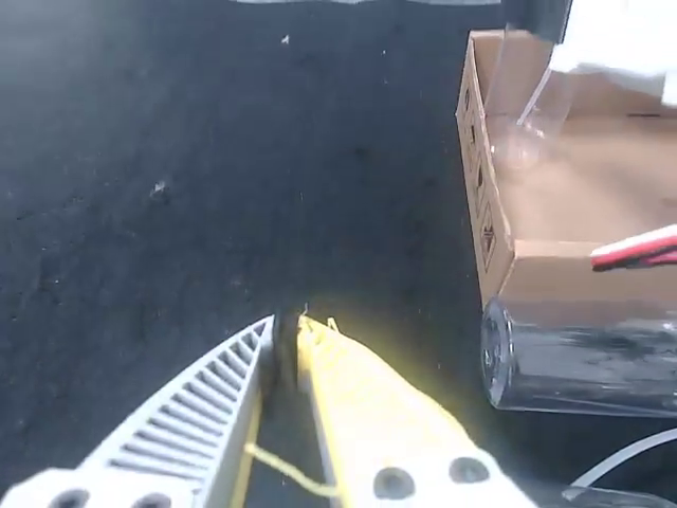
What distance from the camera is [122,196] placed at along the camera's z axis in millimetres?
282

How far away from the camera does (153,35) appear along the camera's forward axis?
15.68 inches

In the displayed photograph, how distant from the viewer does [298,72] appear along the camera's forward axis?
35.2 cm

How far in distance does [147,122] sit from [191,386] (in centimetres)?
26.6

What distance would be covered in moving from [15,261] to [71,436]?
0.360 ft

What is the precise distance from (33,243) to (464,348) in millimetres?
230

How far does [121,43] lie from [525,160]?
12.84 inches

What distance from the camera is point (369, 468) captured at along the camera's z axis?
3.15 inches

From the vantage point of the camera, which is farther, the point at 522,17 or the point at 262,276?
the point at 262,276

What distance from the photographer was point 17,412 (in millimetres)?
203

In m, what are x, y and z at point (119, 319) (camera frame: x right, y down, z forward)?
(-0.098, 0.034, 0.229)

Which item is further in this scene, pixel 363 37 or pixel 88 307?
pixel 363 37

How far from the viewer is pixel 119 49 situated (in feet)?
1.27

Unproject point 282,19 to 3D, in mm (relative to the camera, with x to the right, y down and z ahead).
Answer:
(-36, -190, 402)

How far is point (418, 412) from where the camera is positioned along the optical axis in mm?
93

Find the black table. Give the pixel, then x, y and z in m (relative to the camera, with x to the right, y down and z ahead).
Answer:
(159, 191), at (-0.098, -0.033, 0.282)

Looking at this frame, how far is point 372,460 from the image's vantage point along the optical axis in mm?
82

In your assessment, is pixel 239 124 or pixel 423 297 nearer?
pixel 423 297
